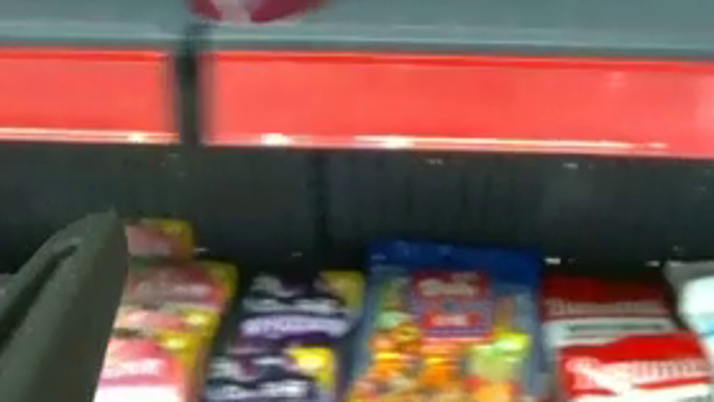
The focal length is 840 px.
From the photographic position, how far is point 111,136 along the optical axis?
0.384 meters

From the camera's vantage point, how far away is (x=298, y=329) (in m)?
0.771

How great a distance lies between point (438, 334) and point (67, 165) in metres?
0.390

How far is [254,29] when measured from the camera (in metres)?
0.377

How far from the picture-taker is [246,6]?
0.377 m

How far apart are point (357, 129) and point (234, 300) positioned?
18.60 inches

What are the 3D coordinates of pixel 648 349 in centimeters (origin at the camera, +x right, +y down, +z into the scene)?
(24.9, 12.8, 70.0)

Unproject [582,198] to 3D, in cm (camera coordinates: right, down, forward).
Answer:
(21.2, 0.0, 78.8)

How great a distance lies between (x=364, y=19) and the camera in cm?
38.3

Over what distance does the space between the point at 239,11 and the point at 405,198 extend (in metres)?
0.442

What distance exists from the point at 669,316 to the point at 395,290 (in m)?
0.249

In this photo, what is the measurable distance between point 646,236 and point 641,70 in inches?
19.34

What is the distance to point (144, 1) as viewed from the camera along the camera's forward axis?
40.6 centimetres

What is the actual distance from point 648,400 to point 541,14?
1.330 ft

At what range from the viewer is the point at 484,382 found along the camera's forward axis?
0.694m

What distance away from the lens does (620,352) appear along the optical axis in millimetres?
701

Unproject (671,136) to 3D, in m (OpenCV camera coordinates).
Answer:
(0.135, -0.027, 0.360)

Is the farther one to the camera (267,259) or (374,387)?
(267,259)

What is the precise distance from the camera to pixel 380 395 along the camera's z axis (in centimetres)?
68.8
